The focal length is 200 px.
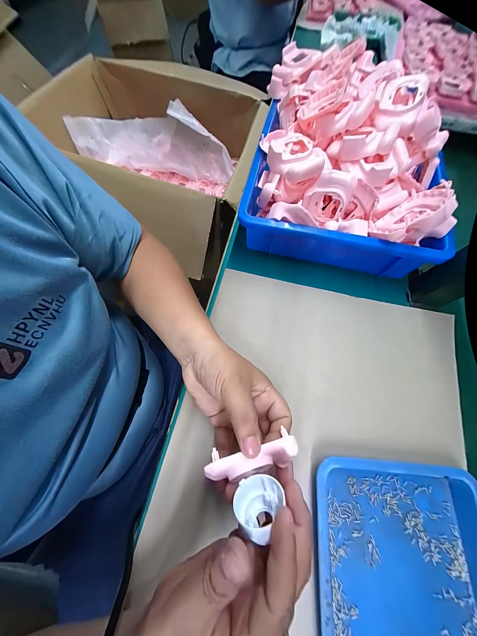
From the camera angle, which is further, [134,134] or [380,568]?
[134,134]

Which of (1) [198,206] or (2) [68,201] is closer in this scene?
(2) [68,201]

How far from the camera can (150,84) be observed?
2.097ft

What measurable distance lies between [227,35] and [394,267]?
1171 mm

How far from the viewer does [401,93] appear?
0.279m

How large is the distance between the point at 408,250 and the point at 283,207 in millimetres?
169

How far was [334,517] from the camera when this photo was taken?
0.220 metres

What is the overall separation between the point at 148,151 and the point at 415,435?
1042mm

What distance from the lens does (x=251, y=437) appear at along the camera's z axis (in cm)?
16.1

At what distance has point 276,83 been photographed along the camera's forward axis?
34.5 cm

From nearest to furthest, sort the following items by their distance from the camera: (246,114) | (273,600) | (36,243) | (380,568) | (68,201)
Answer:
(273,600), (36,243), (68,201), (380,568), (246,114)

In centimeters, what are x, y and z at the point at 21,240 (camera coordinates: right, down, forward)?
(-14.8, -5.3, 13.8)

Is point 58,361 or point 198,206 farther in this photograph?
point 198,206

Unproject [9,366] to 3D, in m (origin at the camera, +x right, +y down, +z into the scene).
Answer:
(-0.162, 0.034, 0.142)

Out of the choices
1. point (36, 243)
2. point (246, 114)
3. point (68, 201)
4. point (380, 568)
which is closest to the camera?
point (36, 243)

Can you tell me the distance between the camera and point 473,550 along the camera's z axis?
0.208m

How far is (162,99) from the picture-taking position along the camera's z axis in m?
0.661

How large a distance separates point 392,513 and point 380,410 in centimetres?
10.4

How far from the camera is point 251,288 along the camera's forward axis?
1.048 feet

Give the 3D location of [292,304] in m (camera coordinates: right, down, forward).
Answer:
(0.084, -0.020, 0.311)

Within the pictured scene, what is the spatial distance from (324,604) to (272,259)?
1.299 ft

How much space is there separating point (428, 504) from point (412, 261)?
0.291 meters

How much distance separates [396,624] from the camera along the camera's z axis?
0.192 m
